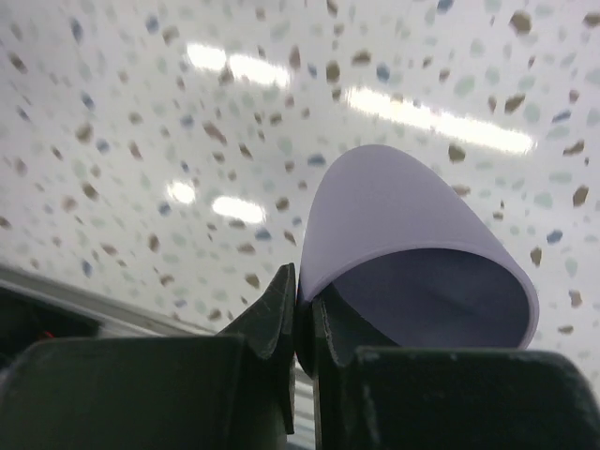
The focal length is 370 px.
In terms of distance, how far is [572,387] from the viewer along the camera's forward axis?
3.1cm

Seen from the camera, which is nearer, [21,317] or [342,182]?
[342,182]

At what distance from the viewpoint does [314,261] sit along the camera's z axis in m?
0.12

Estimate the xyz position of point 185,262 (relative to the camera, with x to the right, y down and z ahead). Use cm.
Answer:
(-14.6, 3.9, 44.1)

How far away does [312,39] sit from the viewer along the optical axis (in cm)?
36.5

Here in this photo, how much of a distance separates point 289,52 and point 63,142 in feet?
0.94

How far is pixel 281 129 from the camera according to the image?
38.9 cm

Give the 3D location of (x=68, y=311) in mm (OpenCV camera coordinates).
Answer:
(-309, 105, 473)

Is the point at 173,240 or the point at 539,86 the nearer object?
the point at 539,86

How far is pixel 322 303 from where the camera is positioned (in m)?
0.10

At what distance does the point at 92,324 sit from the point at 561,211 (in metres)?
0.56

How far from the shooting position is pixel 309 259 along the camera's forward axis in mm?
124

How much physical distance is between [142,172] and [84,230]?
4.39 inches

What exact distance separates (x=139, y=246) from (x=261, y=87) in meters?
0.24

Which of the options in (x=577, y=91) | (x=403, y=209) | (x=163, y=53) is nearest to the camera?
(x=403, y=209)

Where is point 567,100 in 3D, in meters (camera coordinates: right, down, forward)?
(0.246, -0.123, 0.344)

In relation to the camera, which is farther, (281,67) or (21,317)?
(21,317)

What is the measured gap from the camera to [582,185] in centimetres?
35.9

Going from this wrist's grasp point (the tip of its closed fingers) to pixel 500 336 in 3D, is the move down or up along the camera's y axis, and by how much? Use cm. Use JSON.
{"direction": "down", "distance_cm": 2.0}

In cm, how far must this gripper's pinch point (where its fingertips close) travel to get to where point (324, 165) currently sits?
25.7

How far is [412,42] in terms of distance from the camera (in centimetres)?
35.2

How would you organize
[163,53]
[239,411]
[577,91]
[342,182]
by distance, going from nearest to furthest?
[239,411] → [342,182] → [577,91] → [163,53]

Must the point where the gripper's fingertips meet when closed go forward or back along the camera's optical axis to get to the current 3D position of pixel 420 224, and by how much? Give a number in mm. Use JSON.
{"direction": "back", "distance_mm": 38}

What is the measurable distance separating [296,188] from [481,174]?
0.19 metres

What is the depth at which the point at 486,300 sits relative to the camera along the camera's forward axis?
5.54 inches

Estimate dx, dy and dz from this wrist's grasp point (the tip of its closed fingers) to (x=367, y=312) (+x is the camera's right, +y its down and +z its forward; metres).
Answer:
(0.029, 0.019, 0.019)

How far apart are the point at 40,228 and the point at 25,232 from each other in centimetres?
2.4
